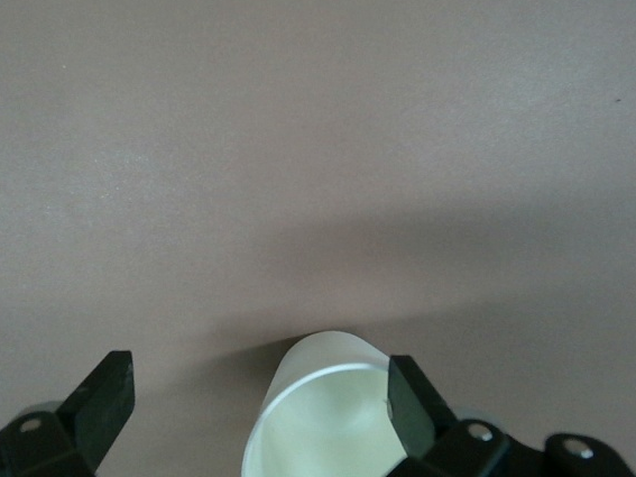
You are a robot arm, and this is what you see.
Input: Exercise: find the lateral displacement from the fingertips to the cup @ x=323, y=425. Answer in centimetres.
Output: right by 2.8
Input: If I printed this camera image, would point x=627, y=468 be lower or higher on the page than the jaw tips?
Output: lower
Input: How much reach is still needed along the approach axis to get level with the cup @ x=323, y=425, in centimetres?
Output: 5.3
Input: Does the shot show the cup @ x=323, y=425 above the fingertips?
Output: no
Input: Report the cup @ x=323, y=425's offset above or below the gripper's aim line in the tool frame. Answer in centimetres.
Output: down by 5.2
